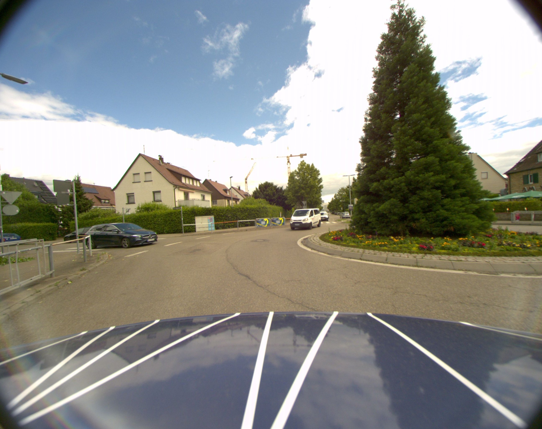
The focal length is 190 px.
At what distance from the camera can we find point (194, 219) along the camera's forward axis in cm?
2029

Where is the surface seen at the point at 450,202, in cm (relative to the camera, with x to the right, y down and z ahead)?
(717, -57, 765)

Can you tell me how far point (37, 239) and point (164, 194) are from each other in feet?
50.5

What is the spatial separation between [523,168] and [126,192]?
192 feet

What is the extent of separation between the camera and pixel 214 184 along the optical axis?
4391 centimetres

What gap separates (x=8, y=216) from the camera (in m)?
10.7

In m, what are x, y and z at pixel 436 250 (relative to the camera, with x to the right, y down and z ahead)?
(5.62, 1.17, 6.50)

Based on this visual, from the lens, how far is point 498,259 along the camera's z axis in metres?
5.39

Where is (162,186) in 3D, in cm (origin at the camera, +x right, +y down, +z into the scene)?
(-1508, -412, 2625)

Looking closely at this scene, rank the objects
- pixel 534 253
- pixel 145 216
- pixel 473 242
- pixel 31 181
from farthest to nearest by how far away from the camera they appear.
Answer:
pixel 31 181
pixel 145 216
pixel 473 242
pixel 534 253

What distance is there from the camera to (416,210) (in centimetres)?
788

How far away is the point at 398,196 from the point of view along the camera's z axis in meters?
8.35

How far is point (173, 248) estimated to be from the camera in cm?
1112

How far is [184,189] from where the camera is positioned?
1104 inches

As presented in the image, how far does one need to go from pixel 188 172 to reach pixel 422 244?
37.5m

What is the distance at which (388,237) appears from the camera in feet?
28.6

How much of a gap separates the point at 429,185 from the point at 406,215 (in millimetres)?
1422

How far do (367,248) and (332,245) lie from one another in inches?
61.4

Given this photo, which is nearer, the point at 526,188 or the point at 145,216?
the point at 145,216

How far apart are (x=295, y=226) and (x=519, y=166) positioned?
38743 mm

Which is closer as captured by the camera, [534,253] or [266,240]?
[534,253]

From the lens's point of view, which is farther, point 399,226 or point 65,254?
point 65,254

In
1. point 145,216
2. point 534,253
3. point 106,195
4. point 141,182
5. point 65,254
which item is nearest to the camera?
point 534,253
